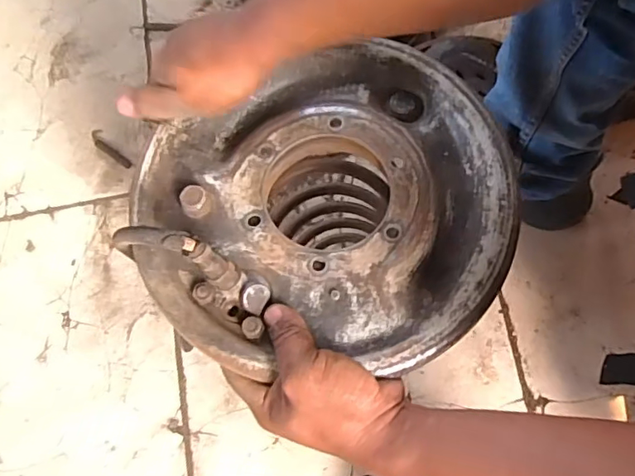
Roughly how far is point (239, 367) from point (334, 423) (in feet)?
0.245

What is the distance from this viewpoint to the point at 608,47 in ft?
1.415

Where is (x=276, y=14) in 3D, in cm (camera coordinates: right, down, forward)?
(-2.6, -14.5, 35.8)

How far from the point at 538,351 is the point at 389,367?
1.226 feet

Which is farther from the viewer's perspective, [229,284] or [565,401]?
[565,401]

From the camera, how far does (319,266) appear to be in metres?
0.386

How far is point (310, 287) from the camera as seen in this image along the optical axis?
37.7cm

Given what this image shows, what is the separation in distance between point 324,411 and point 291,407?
19 mm

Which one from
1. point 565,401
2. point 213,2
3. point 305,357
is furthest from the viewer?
point 213,2

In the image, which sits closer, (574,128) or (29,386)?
(574,128)

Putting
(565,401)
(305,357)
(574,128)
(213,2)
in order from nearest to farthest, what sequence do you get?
(305,357)
(574,128)
(565,401)
(213,2)

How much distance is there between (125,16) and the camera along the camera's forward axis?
0.827 m

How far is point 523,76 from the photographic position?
51.6 cm

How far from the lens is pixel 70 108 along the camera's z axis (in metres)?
0.799

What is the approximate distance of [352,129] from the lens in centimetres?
41.8

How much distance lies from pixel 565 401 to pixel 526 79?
0.376 m

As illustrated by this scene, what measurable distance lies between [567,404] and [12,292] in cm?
71.0

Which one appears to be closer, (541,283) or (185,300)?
(185,300)

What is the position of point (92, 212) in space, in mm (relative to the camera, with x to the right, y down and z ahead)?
(-298, -34, 760)

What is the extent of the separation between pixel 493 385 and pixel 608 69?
0.376 metres

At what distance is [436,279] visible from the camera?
39.2 cm

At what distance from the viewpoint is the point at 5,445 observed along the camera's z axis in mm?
698

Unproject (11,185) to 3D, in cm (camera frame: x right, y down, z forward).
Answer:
(-40.7, -7.0, 77.4)
